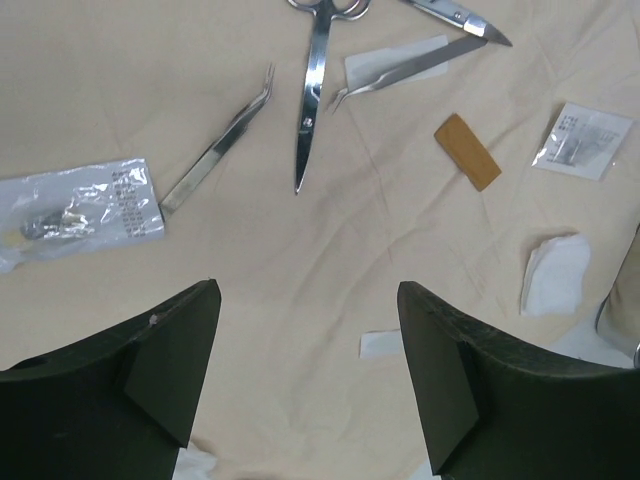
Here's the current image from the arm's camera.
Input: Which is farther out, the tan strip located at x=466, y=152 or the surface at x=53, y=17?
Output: the tan strip located at x=466, y=152
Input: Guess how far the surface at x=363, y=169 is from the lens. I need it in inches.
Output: 10.4 inches
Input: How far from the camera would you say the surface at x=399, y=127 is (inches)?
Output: 10.2 inches
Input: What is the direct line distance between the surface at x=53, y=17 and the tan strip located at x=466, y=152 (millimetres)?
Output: 257 millimetres
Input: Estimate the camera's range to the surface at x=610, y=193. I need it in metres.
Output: 0.316 metres
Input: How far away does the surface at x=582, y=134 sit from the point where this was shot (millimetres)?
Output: 290 millimetres
